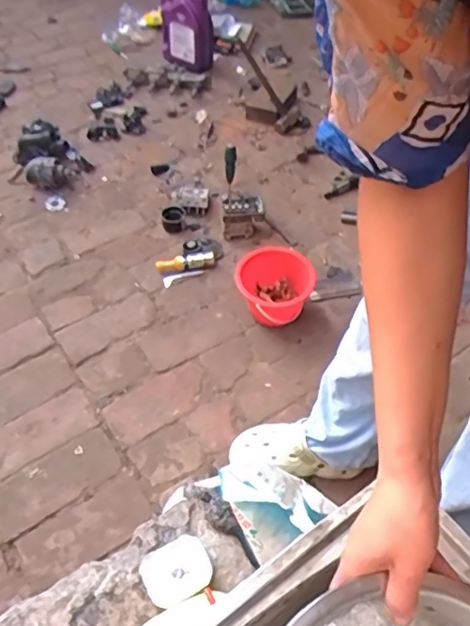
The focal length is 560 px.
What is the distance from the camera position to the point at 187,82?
2.029 m

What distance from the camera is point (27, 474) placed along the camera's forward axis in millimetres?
1142

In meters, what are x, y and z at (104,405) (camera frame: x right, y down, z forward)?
(-0.274, 0.194, 1.230)

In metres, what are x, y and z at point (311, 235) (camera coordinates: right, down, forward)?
(0.218, -0.220, 1.567)

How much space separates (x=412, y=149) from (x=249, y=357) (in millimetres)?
982

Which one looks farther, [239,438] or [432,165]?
[239,438]

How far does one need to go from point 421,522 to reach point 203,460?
0.796 metres

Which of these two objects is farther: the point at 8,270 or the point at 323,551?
the point at 8,270

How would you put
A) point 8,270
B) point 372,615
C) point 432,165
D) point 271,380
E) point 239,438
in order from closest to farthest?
point 432,165, point 372,615, point 239,438, point 271,380, point 8,270

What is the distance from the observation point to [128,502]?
1.099m

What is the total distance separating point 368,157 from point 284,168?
146.7 centimetres

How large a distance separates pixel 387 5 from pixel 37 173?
1.511 meters

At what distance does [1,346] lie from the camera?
133.1 cm

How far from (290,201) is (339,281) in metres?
0.359

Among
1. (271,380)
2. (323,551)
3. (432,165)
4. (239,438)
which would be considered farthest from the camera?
(271,380)

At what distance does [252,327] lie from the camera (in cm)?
135.5

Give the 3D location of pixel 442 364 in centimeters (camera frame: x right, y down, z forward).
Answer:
(15.1, 3.7, 40.1)

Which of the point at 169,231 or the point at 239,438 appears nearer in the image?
the point at 239,438

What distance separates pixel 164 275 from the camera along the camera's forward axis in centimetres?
143.6

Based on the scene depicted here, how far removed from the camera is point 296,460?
3.484 feet

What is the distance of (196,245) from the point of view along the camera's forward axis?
5.020 ft

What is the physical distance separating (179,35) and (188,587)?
6.281 feet

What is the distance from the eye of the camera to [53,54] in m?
2.199
